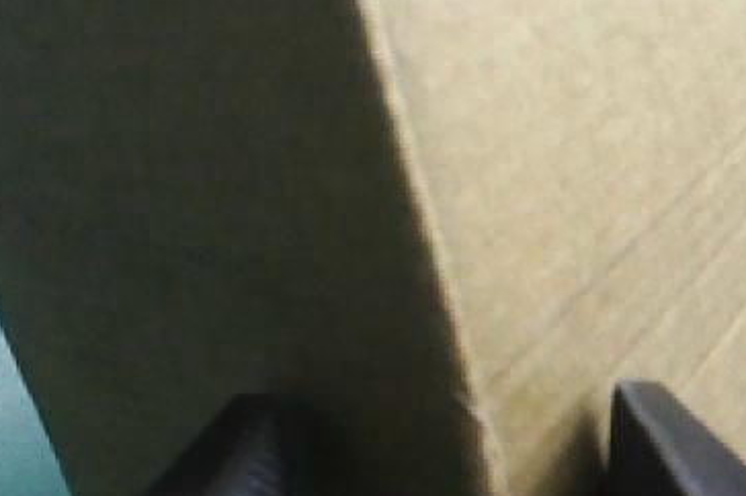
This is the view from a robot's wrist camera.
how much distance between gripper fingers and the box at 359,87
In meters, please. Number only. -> 0.050
